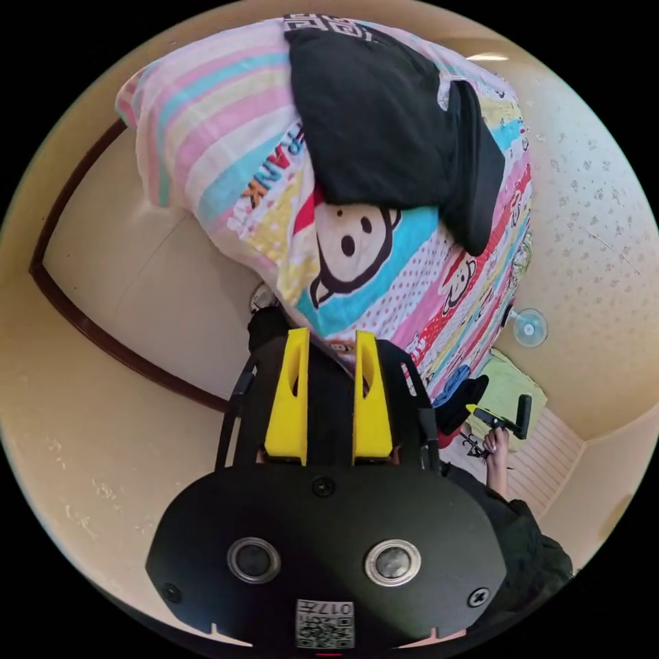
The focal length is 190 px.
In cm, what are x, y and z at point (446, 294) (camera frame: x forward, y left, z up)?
(40.4, -26.9, 9.7)

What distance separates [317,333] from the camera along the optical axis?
26.0cm

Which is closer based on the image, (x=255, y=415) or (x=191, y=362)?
(x=255, y=415)

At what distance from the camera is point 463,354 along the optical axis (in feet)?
2.690

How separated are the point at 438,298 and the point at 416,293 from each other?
10.7cm

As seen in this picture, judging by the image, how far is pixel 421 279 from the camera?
30.9 cm

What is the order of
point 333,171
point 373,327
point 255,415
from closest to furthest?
point 255,415 → point 333,171 → point 373,327

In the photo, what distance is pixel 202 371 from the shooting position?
727 mm

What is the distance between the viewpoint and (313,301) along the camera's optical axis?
208 mm

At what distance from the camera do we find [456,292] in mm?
434

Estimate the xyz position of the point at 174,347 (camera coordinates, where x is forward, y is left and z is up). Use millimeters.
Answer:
(617, 623, -42)

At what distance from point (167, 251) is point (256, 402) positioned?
71.3cm

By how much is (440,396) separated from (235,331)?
970mm

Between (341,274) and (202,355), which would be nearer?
(341,274)

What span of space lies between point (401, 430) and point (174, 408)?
85.3 cm

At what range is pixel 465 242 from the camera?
0.292 m

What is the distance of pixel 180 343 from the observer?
0.626m

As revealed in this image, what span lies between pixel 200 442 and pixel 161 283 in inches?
23.31

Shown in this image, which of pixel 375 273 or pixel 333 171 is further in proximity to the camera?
pixel 375 273

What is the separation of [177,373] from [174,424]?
238mm

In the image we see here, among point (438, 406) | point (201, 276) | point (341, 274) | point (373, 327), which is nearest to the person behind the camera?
point (341, 274)

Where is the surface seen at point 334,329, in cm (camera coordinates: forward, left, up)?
(25.9, -0.3, 0.9)

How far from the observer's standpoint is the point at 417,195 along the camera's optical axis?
187 mm
